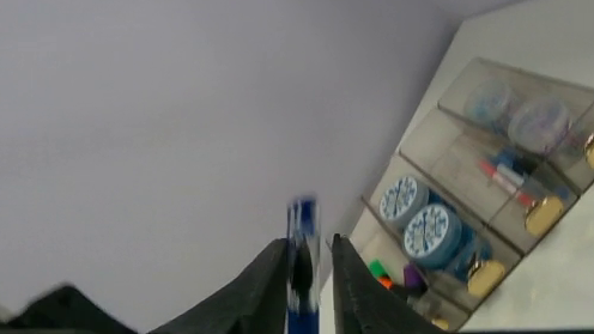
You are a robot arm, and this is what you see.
[INFO] lens-to-blue pen located at (304, 287) distance: 5.7 in
